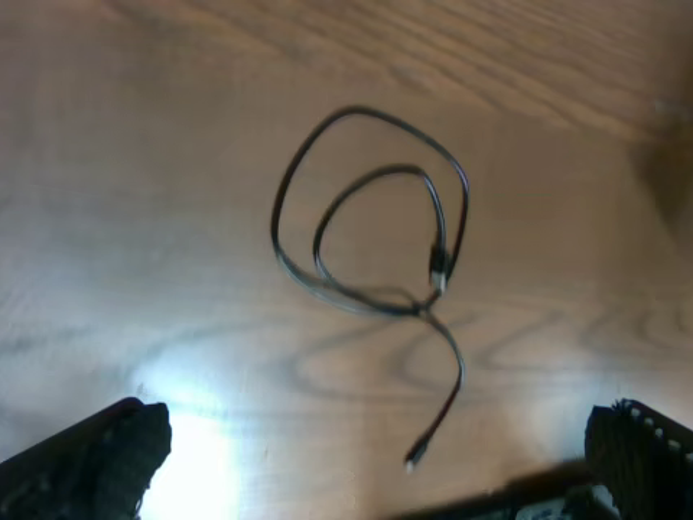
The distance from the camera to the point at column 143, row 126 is 0.286m.
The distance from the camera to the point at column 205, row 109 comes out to 0.298m.
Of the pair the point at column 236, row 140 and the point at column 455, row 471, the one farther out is the point at column 455, row 471.
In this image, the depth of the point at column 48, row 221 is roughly 0.279m.
